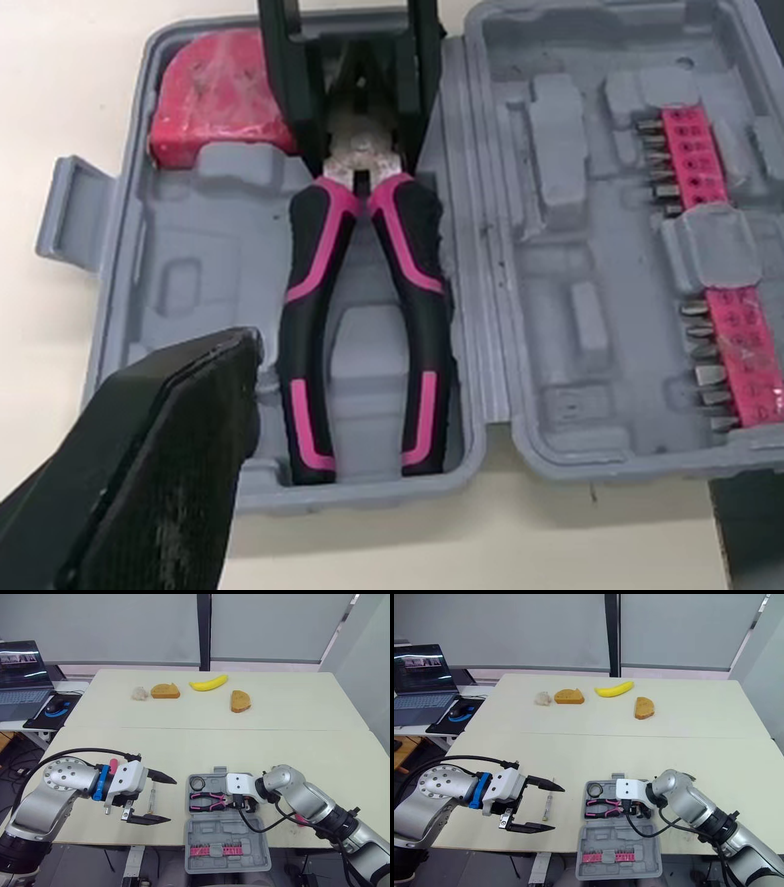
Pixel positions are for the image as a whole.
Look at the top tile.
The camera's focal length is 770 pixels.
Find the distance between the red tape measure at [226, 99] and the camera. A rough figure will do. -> 29 cm
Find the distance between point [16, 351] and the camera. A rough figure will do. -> 27 cm
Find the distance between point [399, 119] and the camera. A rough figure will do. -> 26 cm
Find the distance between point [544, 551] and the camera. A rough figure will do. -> 22 cm
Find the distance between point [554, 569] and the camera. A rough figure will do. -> 22 cm
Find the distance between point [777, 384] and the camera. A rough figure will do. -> 22 cm
